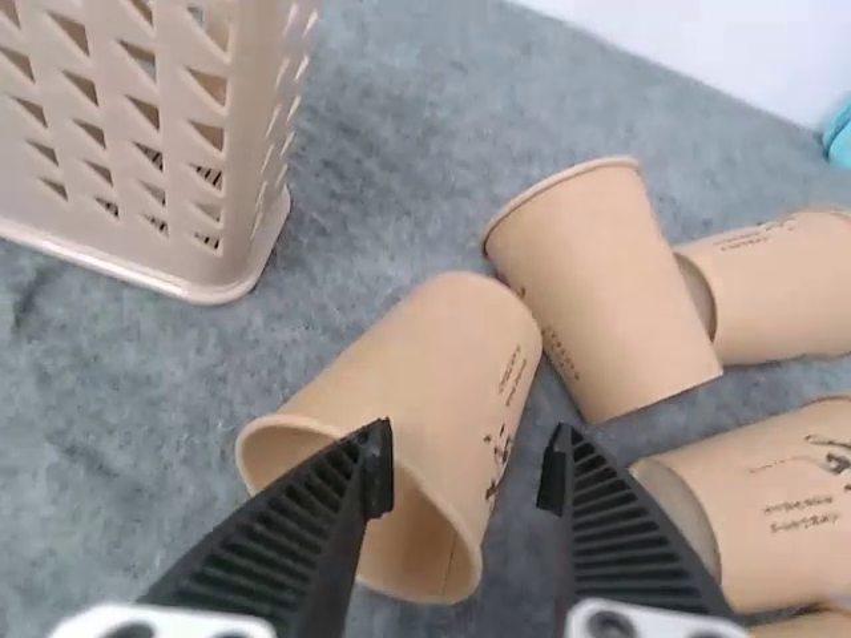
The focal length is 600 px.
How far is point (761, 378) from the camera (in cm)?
28.8
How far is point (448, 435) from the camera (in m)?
0.16
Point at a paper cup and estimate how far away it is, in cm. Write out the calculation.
Location: (577, 245)
Opposite edges: (548, 179), (642, 405)
Apparent size = √((642 − 548)² + (405 − 179)²) = 245 px
Actual size ≈ 8.8 cm
Distance from the camera = focal length × actual size / apparent size = 600 × 8.8 / 245 = 21.6 cm
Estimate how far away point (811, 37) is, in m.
0.42
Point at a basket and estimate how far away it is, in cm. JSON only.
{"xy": [149, 109], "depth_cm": 15.6}
